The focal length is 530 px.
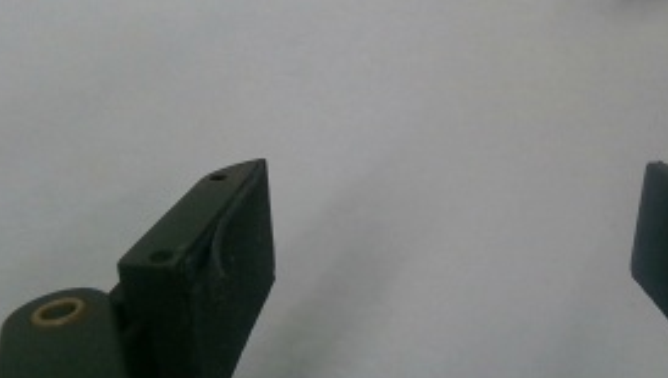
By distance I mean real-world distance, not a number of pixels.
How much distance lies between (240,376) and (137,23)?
122 mm

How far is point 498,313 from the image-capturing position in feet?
0.528

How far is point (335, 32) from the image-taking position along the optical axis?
202mm

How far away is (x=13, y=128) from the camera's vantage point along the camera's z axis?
16.2 cm

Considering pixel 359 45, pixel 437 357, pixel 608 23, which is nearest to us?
pixel 437 357

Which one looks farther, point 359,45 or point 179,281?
point 359,45

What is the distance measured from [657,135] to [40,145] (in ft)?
0.743

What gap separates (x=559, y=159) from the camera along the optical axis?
0.194m

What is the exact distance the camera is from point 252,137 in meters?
0.175

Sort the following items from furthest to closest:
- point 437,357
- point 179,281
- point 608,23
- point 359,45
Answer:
point 608,23
point 359,45
point 437,357
point 179,281

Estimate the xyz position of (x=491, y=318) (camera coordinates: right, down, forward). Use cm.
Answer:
(4.9, 4.0, 16.0)

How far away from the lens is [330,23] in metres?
0.204

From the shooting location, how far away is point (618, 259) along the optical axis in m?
0.178

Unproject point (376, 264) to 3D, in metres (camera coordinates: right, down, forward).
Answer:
(0.013, 0.023, 0.162)

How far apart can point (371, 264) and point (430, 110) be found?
0.066 meters

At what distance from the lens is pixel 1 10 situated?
18.0 centimetres

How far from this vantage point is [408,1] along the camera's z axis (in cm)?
21.8

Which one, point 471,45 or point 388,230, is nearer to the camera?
point 388,230

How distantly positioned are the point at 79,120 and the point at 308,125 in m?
0.068

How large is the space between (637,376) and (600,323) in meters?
0.020

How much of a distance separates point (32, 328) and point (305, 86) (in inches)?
5.30

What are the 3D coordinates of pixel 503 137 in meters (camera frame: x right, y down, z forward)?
(0.064, -0.019, 0.194)
